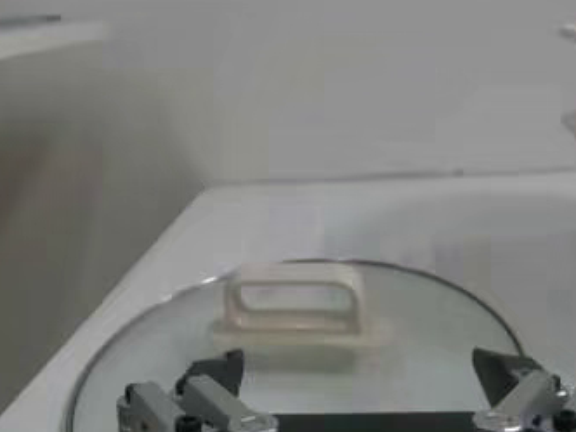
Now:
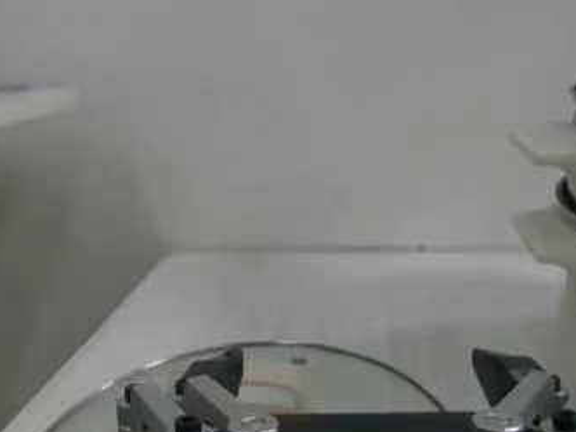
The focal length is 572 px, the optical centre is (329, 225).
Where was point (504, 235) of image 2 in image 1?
[543, 156]
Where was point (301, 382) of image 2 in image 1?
[354, 281]
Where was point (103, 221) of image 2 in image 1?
[139, 157]
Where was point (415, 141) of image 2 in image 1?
[451, 61]
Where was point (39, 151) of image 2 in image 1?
[72, 89]
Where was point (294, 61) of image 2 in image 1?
out of view
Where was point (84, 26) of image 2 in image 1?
out of view
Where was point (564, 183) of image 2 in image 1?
out of view
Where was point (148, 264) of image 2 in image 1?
[185, 200]
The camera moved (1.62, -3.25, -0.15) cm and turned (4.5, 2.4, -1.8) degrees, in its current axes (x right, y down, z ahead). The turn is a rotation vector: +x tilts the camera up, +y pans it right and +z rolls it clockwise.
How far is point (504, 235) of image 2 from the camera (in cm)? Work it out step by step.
In image 1: (543, 156)
Lens distortion: small
With the camera's turn undone = (543, 156) rotated by (-4.5, -2.4, 1.8) degrees = (516, 208)
Shift in y = 208 - 235 = -27 px
Pixels from centre = 208 - 225 = -17 px
Depth = (focal length * move down - pixels from centre * move ahead) / shift = (572 * (-3.25) - (-17) * (-0.15)) / (-27) = (-1859 - 2.55) / (-27) = -1861.55 / (-27) = 68.9 cm
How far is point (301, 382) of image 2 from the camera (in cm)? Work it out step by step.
In image 1: (354, 281)
Lens distortion: small
With the camera's turn undone = (354, 281) rotated by (-4.5, -2.4, 1.8) degrees = (328, 327)
Shift in y = 327 - 382 = -55 px
Pixels from centre = 327 - 225 = 102 px
Depth = (focal length * move down - pixels from centre * move ahead) / shift = (572 * (-3.25) - 102 * (-0.15)) / (-55) = (-1859 - (-15.3)) / (-55) = -1843.7 / (-55) = 33.5 cm
